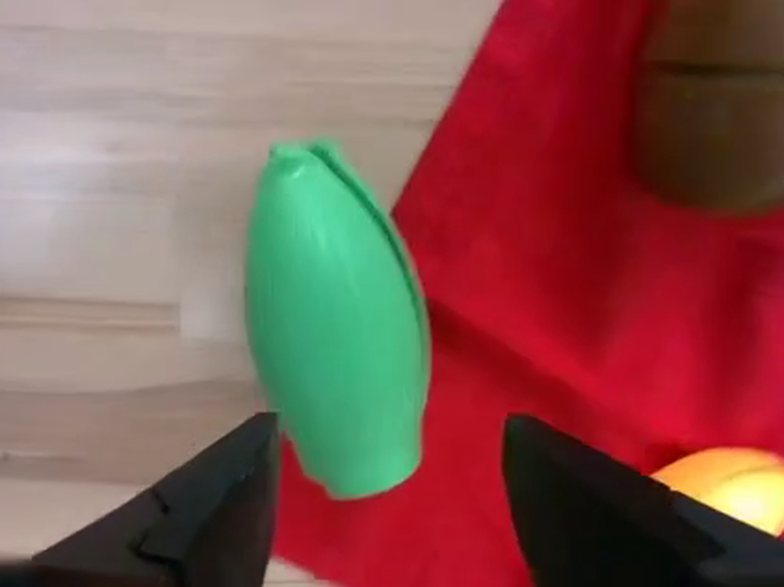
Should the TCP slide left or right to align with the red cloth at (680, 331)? Right
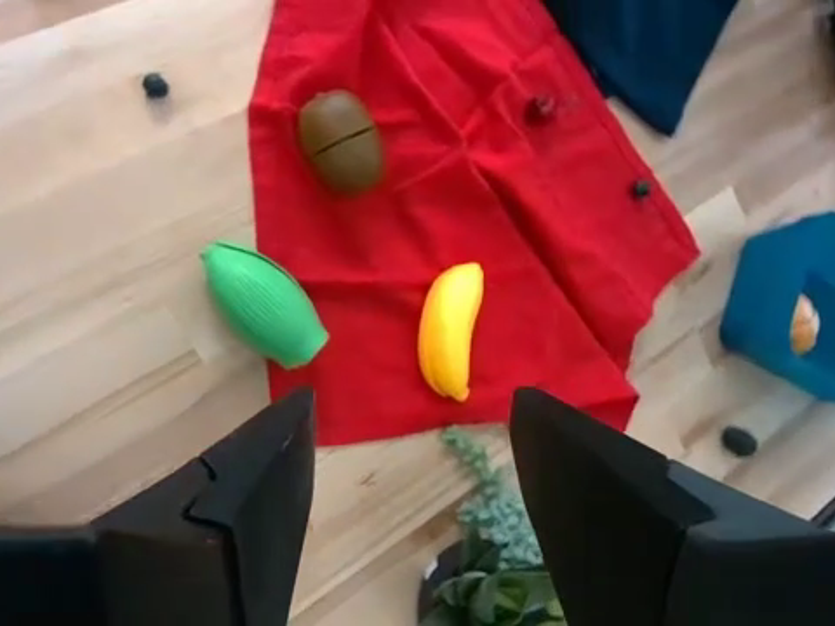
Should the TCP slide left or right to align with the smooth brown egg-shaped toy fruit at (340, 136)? Left
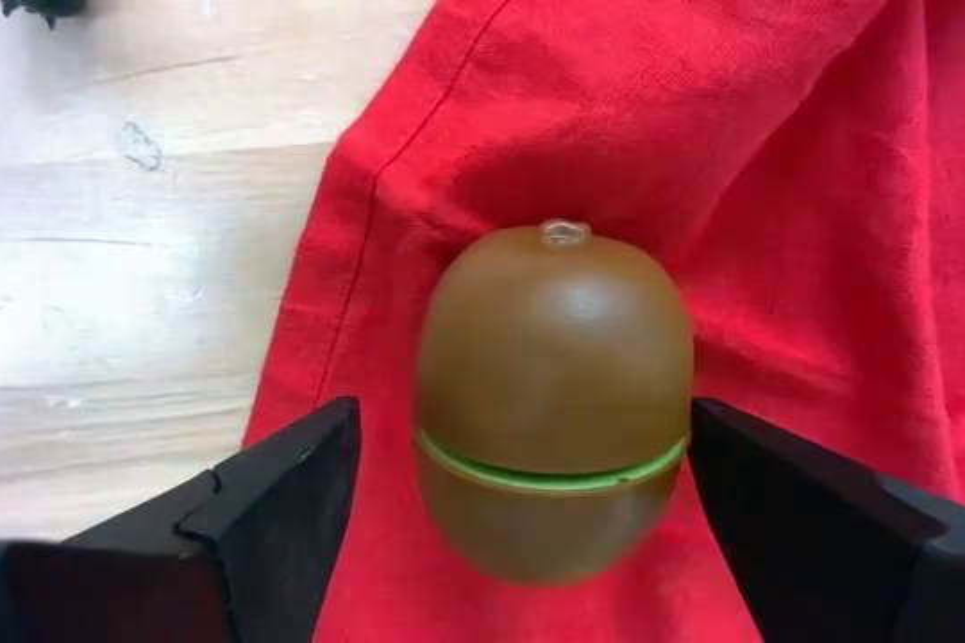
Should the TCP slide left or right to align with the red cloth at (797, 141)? Right
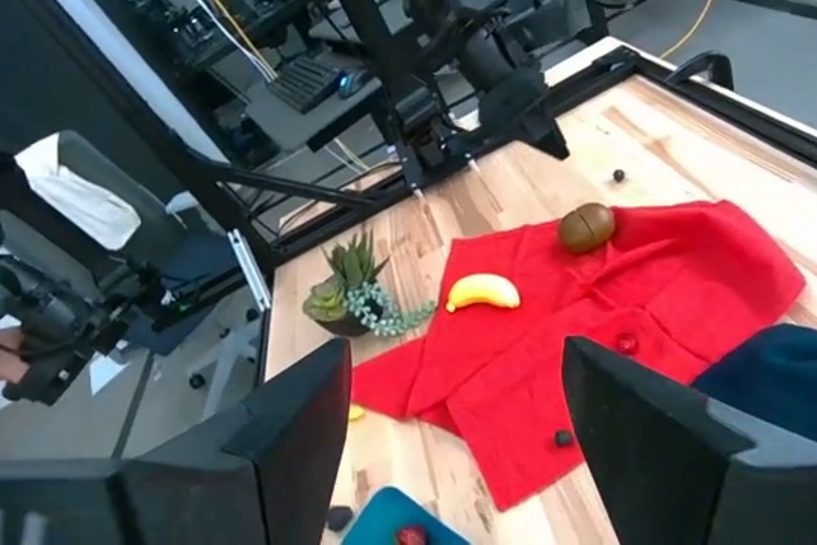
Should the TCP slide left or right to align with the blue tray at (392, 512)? Left
